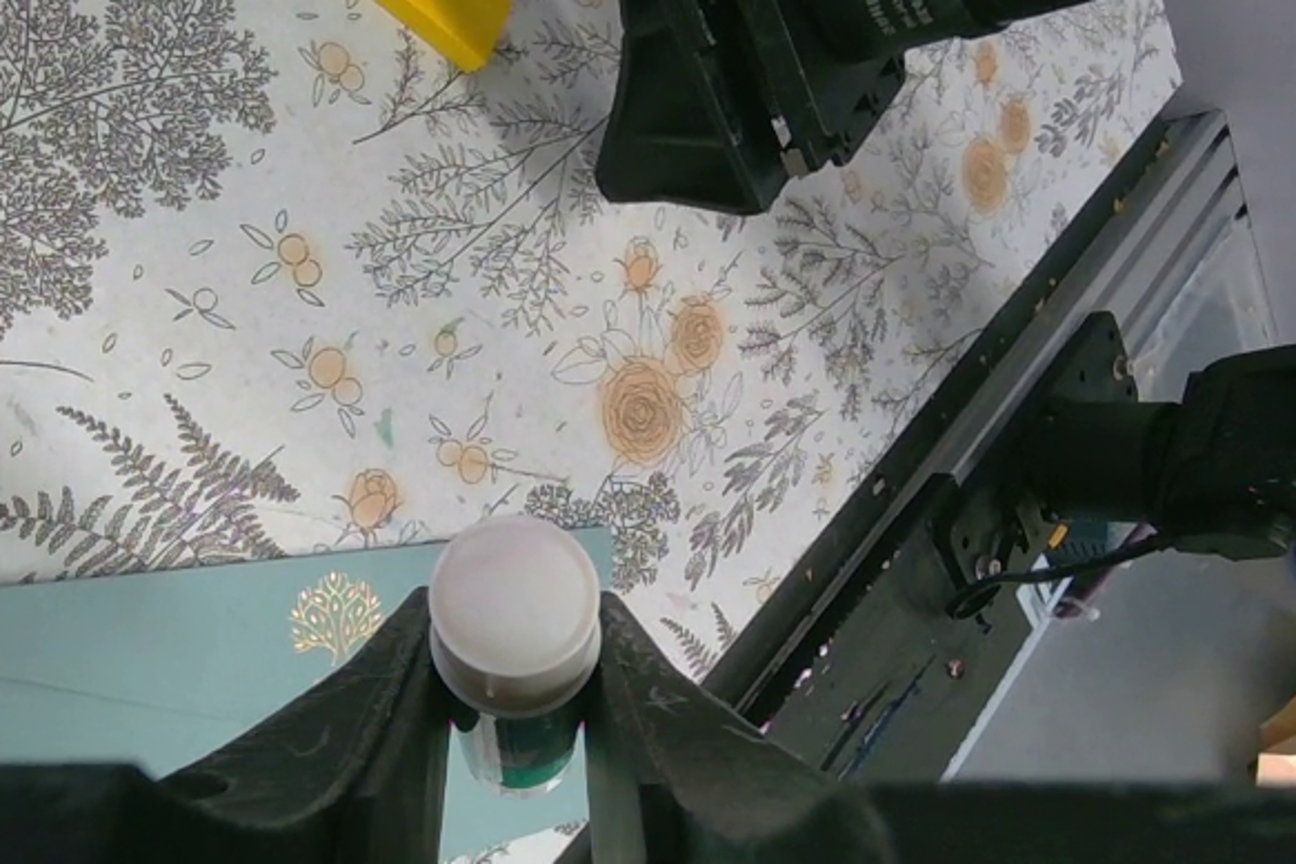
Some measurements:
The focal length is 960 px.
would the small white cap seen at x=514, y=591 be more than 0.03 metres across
no
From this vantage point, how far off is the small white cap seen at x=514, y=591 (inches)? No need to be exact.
4 inches
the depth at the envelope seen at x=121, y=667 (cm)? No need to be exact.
27 centimetres
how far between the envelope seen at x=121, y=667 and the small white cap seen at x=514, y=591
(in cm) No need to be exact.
20 centimetres
